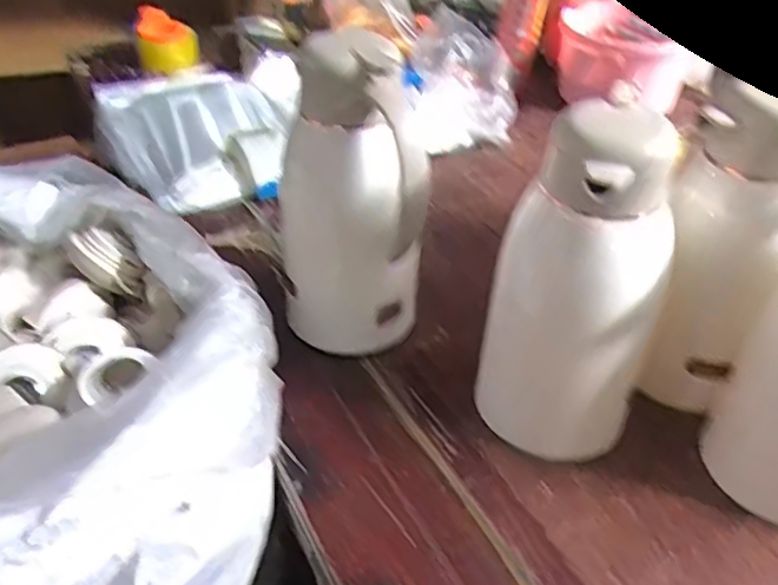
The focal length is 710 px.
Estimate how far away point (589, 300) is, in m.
0.500
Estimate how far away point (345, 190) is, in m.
0.585
